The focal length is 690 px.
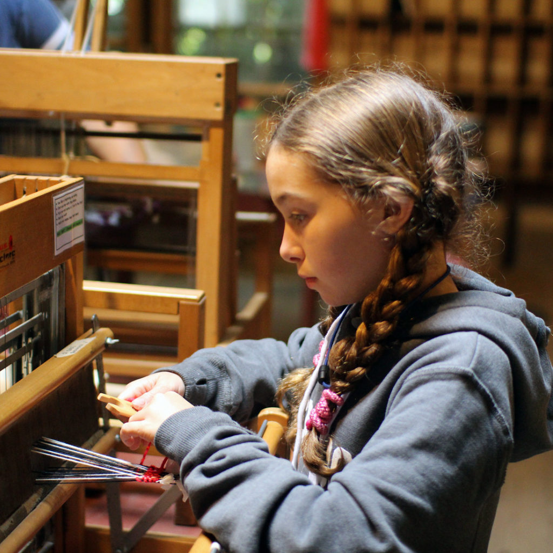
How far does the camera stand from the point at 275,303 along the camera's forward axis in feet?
12.6

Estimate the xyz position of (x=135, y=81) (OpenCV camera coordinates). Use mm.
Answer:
(-270, -375, 1324)

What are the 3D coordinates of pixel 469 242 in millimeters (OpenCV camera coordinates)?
(231, -41, 829)

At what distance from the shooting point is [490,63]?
5.29 m

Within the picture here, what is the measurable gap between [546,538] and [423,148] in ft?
4.79

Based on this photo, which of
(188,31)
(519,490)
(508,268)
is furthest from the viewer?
(188,31)

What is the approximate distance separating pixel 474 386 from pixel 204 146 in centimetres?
85

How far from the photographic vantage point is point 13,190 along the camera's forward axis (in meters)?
0.93

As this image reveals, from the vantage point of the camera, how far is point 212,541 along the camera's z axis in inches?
26.9

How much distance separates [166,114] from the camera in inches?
52.1

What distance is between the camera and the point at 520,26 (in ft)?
16.8

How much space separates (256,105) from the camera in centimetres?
542

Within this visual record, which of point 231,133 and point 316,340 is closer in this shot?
point 316,340

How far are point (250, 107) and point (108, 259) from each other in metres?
3.58

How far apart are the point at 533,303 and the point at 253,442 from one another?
3362 mm

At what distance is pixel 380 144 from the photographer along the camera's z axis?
0.74m

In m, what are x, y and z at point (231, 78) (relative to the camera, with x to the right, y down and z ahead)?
(-0.09, -0.39, 1.35)

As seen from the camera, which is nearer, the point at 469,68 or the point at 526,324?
the point at 526,324

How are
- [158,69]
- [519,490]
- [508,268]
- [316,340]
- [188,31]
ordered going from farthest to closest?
1. [188,31]
2. [508,268]
3. [519,490]
4. [158,69]
5. [316,340]

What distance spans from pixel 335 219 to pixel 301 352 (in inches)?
13.3

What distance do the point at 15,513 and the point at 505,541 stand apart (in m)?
1.41

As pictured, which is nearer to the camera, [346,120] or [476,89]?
[346,120]

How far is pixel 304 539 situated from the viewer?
0.63m
